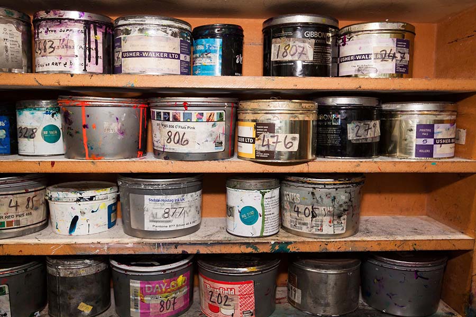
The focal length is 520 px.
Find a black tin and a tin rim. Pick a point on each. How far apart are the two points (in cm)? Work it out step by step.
Black tin: at (300, 46), depth ~ 88.2 cm
Tin rim: at (71, 16), depth ~ 85.4 cm
Difference in the image plane ~ 38.3 cm
Depth difference = 88.2 - 85.4 = 2.8 cm
Straight-line distance = sqrt(difference in the image plane**2 + depth difference**2) = sqrt(38.3**2 + 2.8**2) = 38.4 cm
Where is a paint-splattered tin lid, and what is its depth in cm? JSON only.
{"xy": [238, 263], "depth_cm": 94.4}
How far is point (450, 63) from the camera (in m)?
0.996
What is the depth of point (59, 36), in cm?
85.9
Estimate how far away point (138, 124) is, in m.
0.907
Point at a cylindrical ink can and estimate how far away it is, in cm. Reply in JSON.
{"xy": [193, 128], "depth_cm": 86.9}
